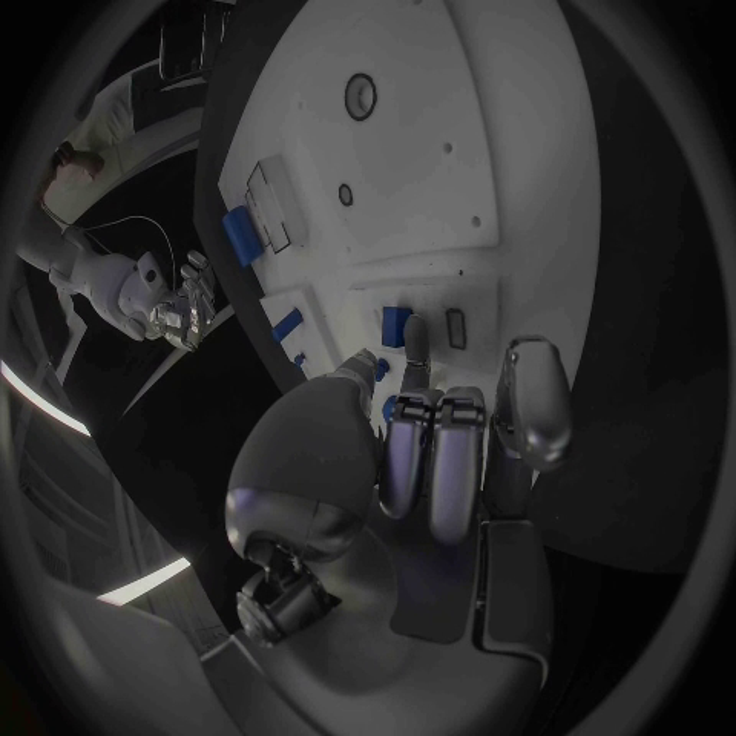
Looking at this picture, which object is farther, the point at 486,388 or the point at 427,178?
the point at 486,388

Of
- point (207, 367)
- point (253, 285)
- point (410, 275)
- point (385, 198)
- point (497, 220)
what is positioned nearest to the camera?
point (497, 220)

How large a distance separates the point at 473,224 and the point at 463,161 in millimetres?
24

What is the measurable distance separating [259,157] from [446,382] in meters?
0.245

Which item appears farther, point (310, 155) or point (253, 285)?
point (253, 285)

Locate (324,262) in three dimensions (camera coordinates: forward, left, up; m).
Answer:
(0.180, 0.043, 0.078)

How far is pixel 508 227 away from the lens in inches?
3.11

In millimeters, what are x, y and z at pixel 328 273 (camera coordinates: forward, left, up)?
(185, 39, 71)

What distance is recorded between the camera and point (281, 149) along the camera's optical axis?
130 millimetres

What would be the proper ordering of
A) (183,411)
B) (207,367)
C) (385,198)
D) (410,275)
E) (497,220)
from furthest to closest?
(207,367) > (183,411) > (410,275) > (385,198) > (497,220)

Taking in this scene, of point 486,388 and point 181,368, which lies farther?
point 181,368

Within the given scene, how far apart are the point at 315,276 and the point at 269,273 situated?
113 mm

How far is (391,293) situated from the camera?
14.0 centimetres

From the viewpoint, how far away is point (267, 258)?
0.245 m

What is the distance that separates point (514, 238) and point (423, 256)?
54 mm

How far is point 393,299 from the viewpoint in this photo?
0.470ft

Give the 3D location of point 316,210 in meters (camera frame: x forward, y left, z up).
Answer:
(0.150, 0.045, 0.103)

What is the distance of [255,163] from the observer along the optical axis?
0.513 ft

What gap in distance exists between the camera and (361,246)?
0.134 metres

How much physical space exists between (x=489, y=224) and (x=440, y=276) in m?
0.042

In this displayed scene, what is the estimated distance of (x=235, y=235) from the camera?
0.204m

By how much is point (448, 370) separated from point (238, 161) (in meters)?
0.290

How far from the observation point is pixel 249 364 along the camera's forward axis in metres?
1.451
